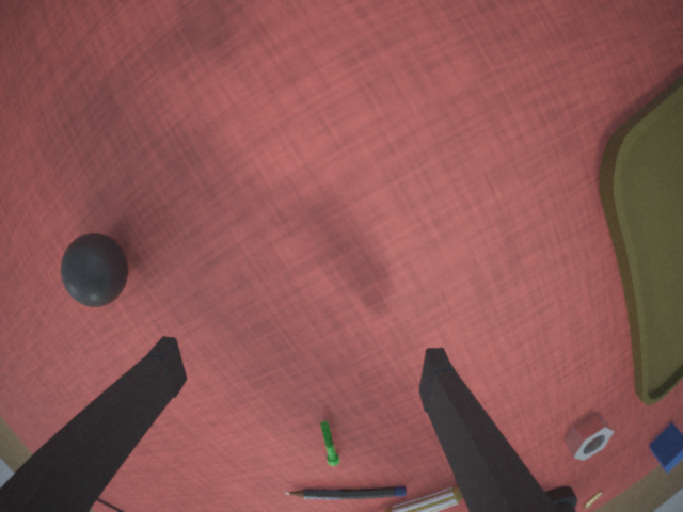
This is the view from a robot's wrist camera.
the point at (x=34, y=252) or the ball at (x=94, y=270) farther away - the point at (x=34, y=252)
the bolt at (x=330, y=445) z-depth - 201 mm
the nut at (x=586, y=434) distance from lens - 192 mm
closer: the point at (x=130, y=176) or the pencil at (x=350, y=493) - the point at (x=130, y=176)
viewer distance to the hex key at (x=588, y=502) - 260 mm
